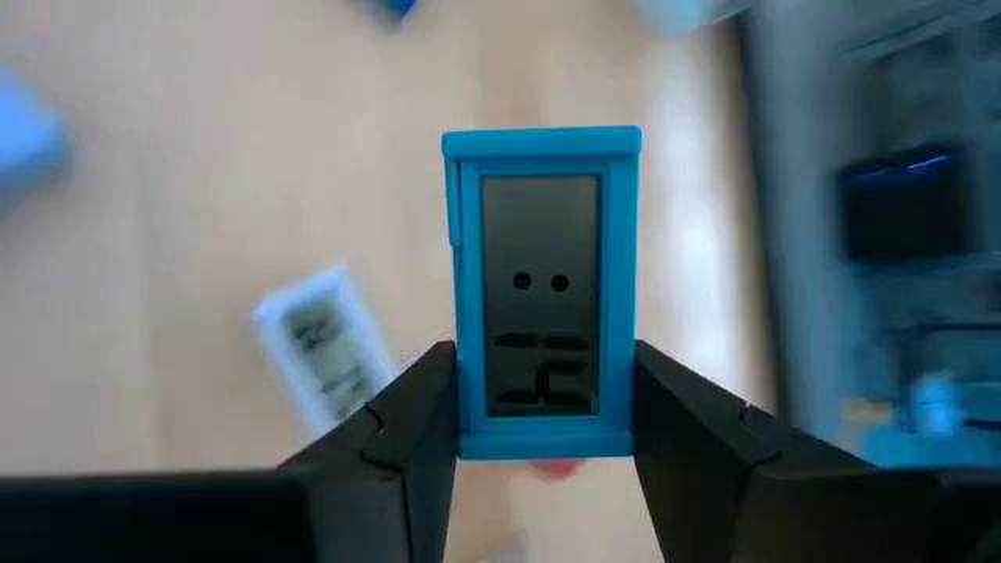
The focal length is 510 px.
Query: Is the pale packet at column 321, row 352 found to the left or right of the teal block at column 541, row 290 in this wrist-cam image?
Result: left
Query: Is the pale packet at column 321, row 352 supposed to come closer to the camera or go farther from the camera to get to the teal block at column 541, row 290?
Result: closer
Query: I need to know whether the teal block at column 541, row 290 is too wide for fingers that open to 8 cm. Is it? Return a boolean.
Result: false
